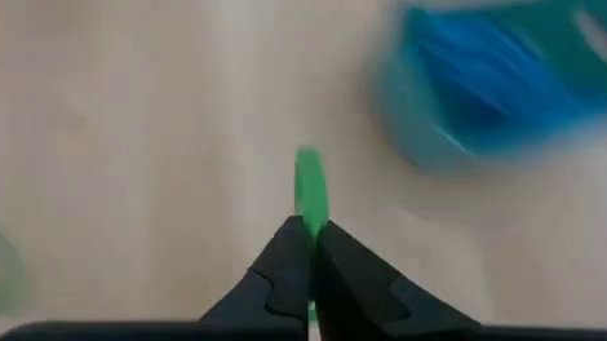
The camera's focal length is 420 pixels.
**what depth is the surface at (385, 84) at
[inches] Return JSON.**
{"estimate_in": 10.2}

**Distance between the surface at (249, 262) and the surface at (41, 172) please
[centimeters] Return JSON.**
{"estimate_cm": 12.1}

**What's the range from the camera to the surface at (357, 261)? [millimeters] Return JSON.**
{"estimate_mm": 81}

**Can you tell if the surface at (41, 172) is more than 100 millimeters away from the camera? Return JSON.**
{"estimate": true}

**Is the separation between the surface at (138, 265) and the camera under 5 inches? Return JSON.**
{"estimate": false}

